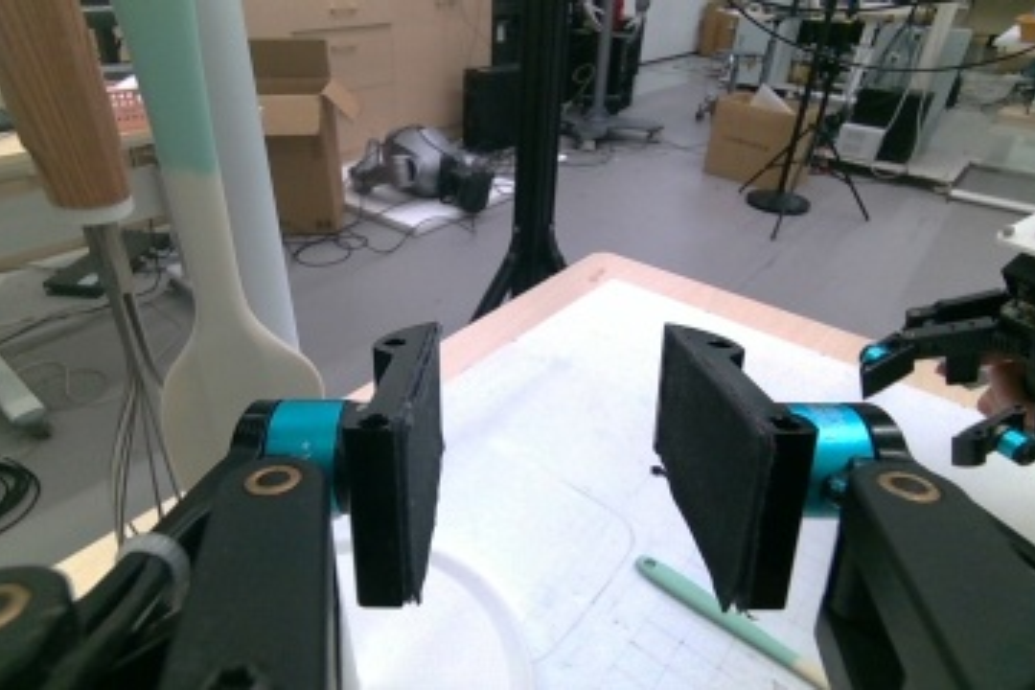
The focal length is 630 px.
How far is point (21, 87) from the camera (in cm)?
12.7
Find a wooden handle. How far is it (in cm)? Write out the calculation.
Location: (33, 30)
Endpoints: (12, 115), (100, 82)
Size in pixels = √((100 − 12)² + (115 − 82)²) = 94 px
True size ≈ 1.9 cm
Depth = focal length × true size / size in pixels = 630 × 1.9 / 94 = 12.7 cm
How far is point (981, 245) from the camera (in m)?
2.442
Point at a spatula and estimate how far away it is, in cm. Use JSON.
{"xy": [234, 366], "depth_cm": 14.9}
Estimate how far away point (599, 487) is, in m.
0.480
